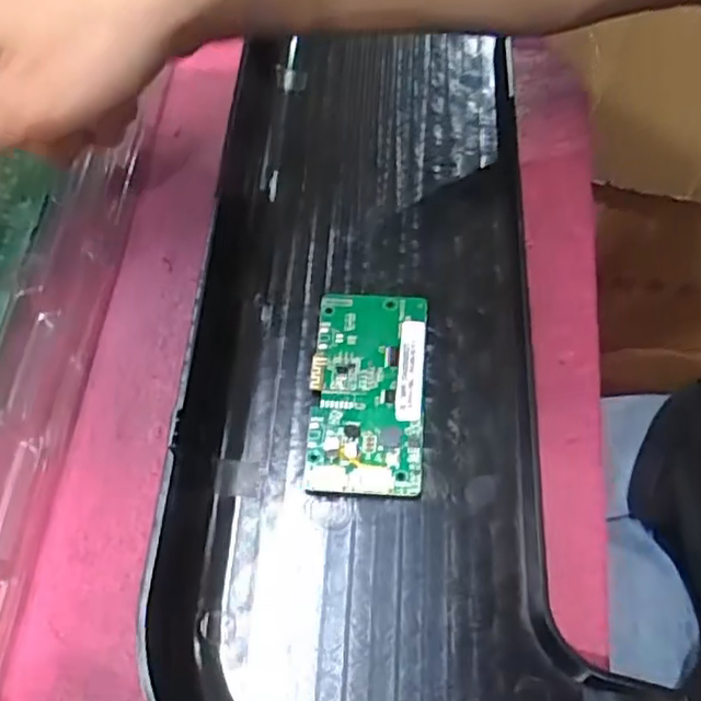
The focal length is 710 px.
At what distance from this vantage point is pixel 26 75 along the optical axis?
263 mm

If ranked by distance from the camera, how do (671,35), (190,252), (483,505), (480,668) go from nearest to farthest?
(480,668) < (483,505) < (190,252) < (671,35)

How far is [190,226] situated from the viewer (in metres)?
0.368

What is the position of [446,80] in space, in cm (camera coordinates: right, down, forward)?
(5.3, -14.8, 40.1)

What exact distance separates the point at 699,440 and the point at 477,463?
23.7cm

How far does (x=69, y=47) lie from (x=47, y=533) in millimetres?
185

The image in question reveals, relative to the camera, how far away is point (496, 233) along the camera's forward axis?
0.351 m

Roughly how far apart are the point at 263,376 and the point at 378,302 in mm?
63

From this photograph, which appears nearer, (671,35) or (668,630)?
(668,630)

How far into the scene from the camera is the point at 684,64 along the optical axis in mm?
506

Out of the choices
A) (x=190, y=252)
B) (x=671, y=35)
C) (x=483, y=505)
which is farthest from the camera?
(x=671, y=35)

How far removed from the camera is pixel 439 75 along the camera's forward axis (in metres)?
0.401

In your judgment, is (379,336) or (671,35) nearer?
(379,336)

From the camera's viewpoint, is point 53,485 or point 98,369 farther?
point 98,369

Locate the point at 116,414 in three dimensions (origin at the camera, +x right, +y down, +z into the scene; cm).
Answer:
(-10.4, 2.9, 31.5)

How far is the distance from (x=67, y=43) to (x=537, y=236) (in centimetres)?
22.2

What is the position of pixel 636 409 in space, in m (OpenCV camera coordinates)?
(0.207, 0.043, 0.507)

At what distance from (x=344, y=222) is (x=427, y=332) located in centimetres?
7.6

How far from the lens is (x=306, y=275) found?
1.123 ft

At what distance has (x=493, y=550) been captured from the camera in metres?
0.271

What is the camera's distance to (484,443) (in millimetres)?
294

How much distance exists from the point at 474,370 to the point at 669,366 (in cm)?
69.1

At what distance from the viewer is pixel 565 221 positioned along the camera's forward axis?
1.189 ft
